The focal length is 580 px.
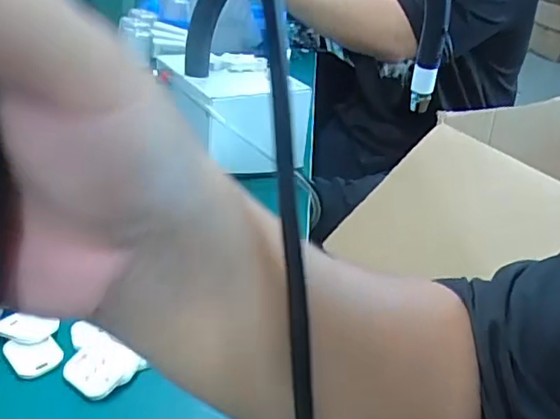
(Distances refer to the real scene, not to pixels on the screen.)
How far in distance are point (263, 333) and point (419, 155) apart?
0.391 metres

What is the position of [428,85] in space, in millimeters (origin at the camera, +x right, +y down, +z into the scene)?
(176, -147, 670)

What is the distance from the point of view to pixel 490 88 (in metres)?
1.008

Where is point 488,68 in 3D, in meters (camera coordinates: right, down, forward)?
(0.353, -0.239, 0.957)

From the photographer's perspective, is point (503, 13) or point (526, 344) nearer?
point (526, 344)

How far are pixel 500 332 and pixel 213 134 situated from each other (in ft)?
1.278

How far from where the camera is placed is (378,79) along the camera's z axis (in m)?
1.027

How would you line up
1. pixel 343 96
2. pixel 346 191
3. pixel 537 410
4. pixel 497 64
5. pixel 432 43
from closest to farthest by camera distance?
pixel 537 410, pixel 432 43, pixel 346 191, pixel 497 64, pixel 343 96

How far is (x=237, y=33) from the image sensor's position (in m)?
0.866

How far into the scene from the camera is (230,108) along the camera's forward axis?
587 millimetres

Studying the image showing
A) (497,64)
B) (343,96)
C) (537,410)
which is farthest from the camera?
(343,96)

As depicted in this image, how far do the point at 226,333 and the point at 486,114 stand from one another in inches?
19.79

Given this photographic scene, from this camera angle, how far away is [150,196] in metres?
0.147

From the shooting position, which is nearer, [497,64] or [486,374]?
[486,374]

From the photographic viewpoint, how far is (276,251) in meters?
0.202

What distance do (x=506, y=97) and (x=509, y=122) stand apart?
18.36 inches

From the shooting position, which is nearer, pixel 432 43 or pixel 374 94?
pixel 432 43

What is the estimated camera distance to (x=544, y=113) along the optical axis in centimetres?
65.3

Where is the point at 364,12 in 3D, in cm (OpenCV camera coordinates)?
(12.0, -28.0, 80.5)

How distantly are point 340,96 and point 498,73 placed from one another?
0.354 metres

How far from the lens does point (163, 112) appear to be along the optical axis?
144mm

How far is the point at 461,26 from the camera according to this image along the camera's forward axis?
2.647 ft

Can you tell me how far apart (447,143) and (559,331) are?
1.074ft
